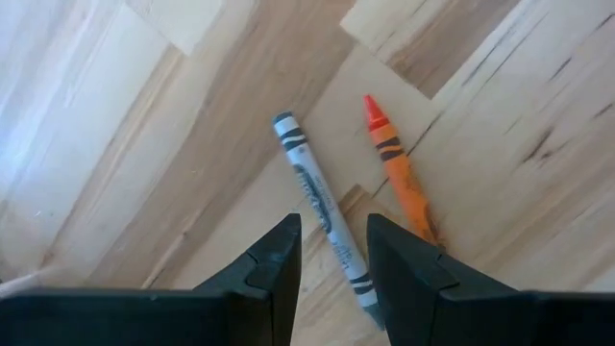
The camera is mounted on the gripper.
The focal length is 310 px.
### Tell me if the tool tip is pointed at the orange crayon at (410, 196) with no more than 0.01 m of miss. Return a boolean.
false

